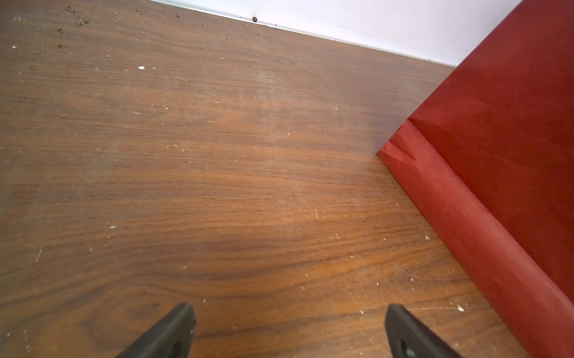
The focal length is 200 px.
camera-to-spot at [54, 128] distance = 7 inches
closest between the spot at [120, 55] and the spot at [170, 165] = the spot at [170, 165]
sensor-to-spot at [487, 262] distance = 7 inches
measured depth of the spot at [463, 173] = 7 inches
